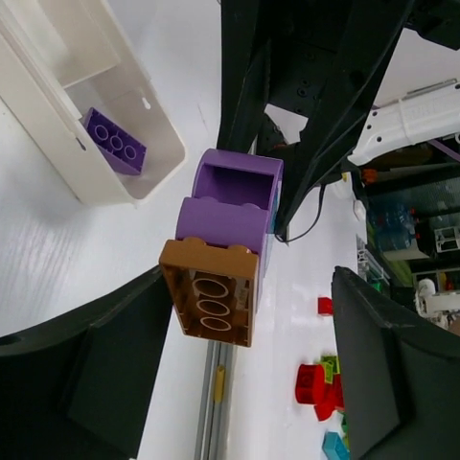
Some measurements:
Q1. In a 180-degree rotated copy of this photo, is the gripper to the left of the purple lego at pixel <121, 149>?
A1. yes

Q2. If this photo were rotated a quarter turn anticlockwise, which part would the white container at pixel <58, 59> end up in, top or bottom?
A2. bottom

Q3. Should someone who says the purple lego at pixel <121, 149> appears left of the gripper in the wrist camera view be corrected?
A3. no

